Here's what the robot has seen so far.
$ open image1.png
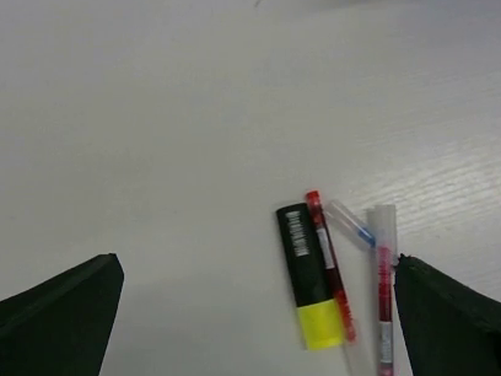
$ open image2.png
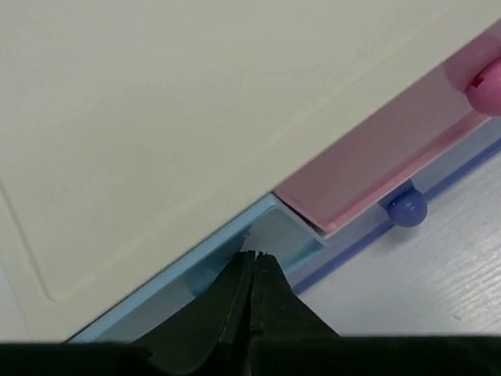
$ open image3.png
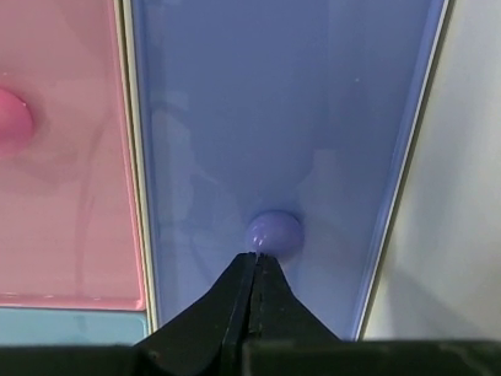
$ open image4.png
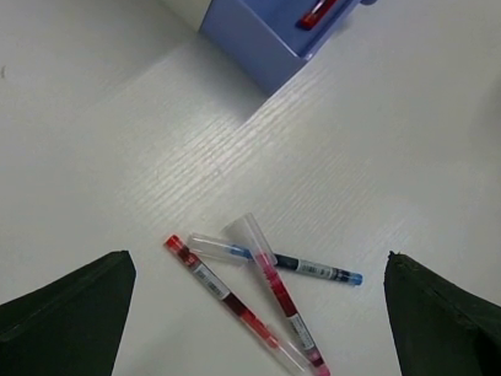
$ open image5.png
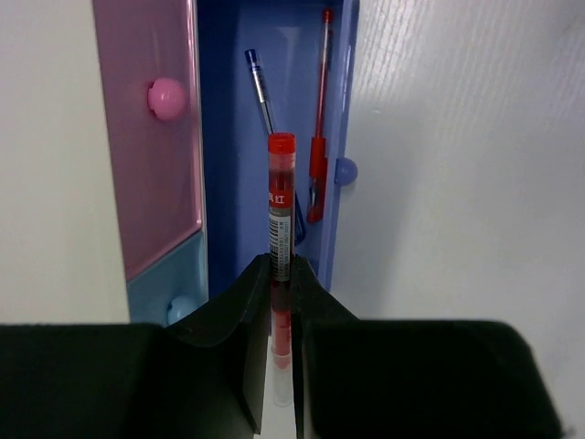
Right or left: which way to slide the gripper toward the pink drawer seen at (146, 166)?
left
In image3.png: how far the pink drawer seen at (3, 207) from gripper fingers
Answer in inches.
3.3
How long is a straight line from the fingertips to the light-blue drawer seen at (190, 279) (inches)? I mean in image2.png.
0.8
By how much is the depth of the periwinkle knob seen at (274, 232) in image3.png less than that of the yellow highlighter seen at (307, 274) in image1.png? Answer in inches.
7.5
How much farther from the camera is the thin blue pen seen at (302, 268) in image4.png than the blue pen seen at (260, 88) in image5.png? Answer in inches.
4.4
